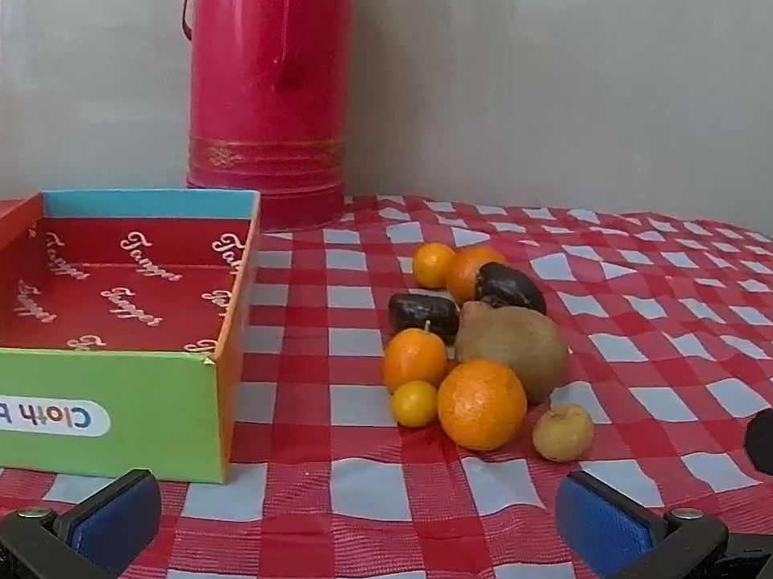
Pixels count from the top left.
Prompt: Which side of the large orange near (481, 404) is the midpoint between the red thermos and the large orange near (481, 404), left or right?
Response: left

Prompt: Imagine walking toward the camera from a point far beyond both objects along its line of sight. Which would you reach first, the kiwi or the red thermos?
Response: the red thermos

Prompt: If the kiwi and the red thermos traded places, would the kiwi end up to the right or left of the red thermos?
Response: left

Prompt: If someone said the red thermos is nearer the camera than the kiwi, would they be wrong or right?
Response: wrong

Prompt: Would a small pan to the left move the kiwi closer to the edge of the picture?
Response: yes

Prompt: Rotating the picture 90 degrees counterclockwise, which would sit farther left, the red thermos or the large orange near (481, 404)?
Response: the red thermos

